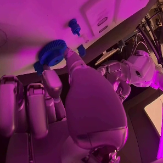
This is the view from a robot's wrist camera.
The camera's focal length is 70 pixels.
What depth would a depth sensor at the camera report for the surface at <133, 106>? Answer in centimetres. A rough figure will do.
232 cm

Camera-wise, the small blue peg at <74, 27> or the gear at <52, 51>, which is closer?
the small blue peg

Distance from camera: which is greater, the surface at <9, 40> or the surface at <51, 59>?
the surface at <51, 59>

